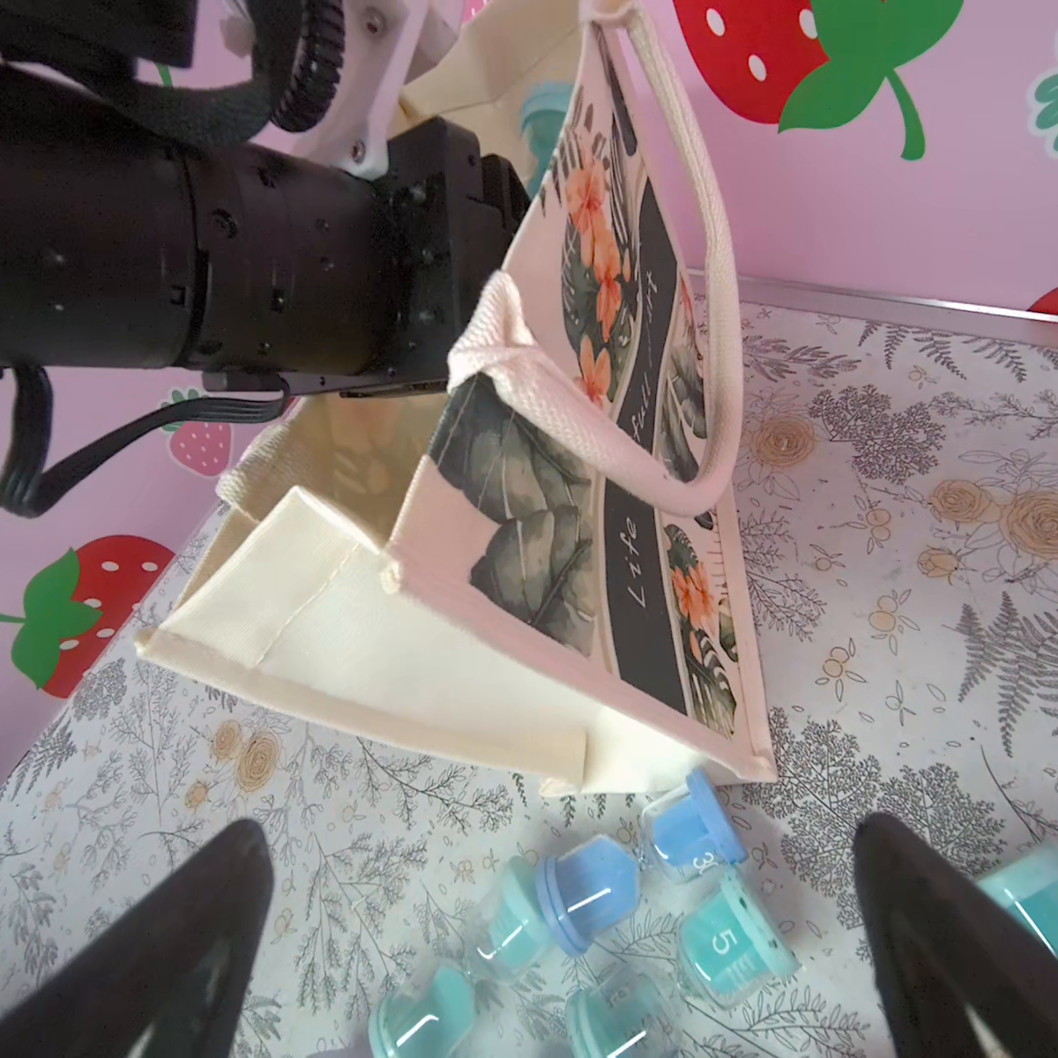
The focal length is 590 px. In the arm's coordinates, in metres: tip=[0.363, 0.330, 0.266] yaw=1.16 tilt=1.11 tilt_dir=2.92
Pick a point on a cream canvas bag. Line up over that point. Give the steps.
Cream canvas bag: at (465, 585)
Where the gripper would land: (728, 926)
Offset right in the picture: about -0.021 m
Offset up in the picture: about 0.048 m
Picture right, in the arm's axes = (cos(yaw), sin(yaw)) = (cos(1.16), sin(1.16)) = (0.399, 0.917)
Picture up, in the arm's axes = (-sin(yaw), cos(yaw)) = (-0.917, 0.399)
Move = offset right * picture right + offset up * picture up = -0.021 * (0.399, 0.917) + 0.048 * (-0.917, 0.399) = (-0.052, 0.000) m
New position = tip + move = (0.363, 0.330) + (-0.052, 0.000) = (0.311, 0.330) m
Distance to move = sqrt((-0.052)^2 + 0.000^2) = 0.052 m
Lined up before moving (within 0.02 m)? 0.052 >= 0.02, so no
